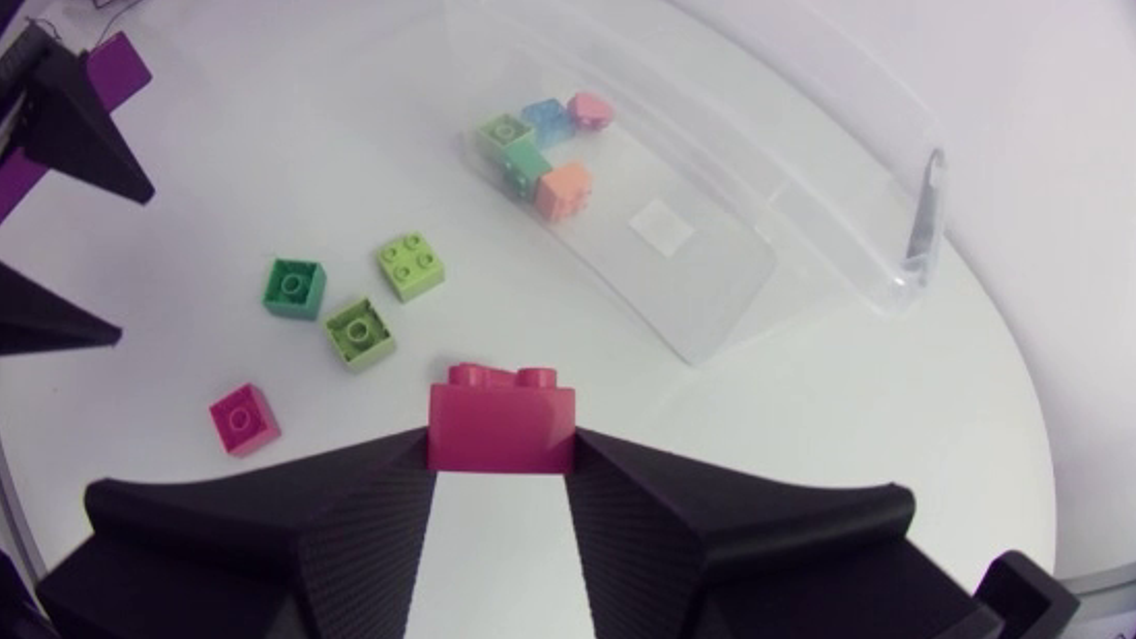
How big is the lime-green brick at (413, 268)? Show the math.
Real span ~ 3.7 cm
Edges: (397, 240), (426, 290)
Span in the image = sqrt((426 - 397)**2 + (290 - 240)**2) = 58 px
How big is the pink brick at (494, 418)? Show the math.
Real span ~ 2.9 cm
Edges: (431, 416), (573, 422)
Span in the image = sqrt((573 - 431)**2 + (422 - 416)**2) = 142 px
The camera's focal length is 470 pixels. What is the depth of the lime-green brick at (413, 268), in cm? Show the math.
Distance = focal length * real span / span in the image = 470 * 3.7 / 58 = 30.0 cm
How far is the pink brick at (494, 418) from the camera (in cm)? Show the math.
Distance = focal length * real span / span in the image = 470 * 2.9 / 142 = 9.6 cm
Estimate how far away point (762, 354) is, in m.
0.296
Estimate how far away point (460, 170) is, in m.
0.338
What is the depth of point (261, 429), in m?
0.237
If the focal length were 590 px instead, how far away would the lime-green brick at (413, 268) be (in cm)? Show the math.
Distance = focal length * real span / span in the image = 590 * 3.7 / 58 = 37.6 cm
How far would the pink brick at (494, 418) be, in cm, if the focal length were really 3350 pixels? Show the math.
Distance = focal length * real span / span in the image = 3350 * 2.9 / 142 = 68.4 cm
